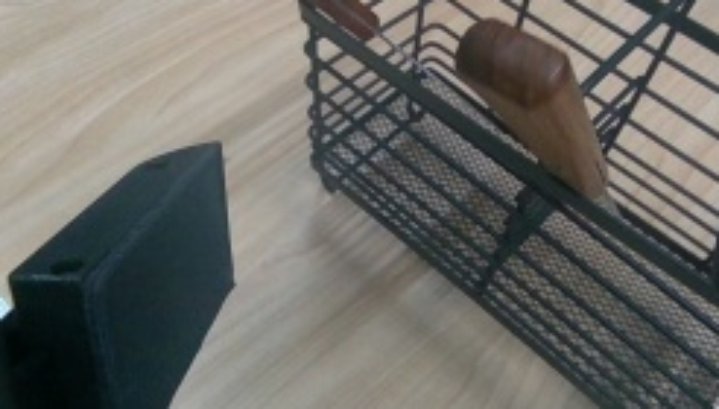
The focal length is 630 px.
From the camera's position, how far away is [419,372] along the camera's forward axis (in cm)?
26.2

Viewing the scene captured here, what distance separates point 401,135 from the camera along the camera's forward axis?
1.051 feet

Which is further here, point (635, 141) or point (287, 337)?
point (635, 141)

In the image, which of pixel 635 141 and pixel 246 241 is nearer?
pixel 246 241

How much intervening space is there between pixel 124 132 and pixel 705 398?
29.2cm

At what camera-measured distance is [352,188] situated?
1.009 feet

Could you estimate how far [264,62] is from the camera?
1.149 ft

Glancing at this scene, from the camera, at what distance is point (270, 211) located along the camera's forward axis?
30.1 cm

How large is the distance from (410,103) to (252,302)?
121 millimetres

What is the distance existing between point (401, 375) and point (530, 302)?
6.5 cm

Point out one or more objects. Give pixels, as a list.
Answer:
- basket [612, 205]

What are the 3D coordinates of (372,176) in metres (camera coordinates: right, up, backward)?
(0.007, 0.014, -0.309)

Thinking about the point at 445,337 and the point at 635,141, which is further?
the point at 635,141

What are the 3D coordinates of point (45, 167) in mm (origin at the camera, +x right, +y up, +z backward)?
(-148, 18, -312)

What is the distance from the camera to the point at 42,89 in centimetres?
33.7

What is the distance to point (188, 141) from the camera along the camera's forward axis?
321 millimetres

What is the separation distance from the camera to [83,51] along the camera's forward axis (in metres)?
0.35

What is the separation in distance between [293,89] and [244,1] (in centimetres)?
7.6
